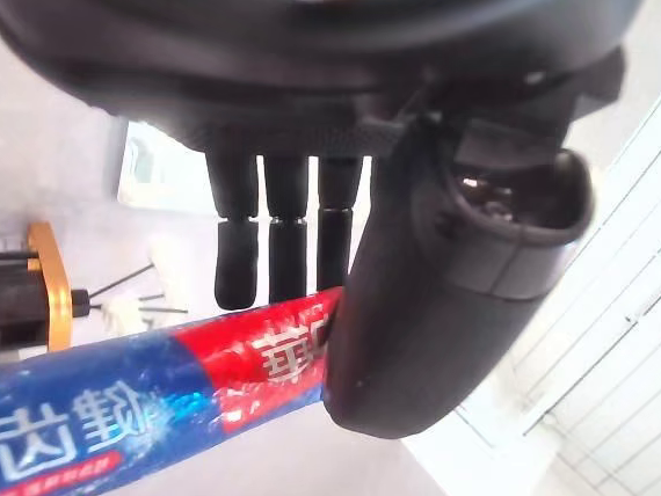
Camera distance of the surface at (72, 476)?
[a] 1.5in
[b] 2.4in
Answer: [b] 2.4in
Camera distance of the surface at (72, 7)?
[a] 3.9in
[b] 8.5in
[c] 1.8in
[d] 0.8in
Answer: [c] 1.8in
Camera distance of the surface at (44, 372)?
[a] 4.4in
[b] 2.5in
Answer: [b] 2.5in
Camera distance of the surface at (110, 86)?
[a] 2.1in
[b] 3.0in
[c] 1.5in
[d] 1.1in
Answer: [a] 2.1in
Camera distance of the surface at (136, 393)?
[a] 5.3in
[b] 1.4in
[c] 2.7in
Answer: [c] 2.7in
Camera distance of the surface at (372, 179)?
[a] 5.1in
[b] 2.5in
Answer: [b] 2.5in
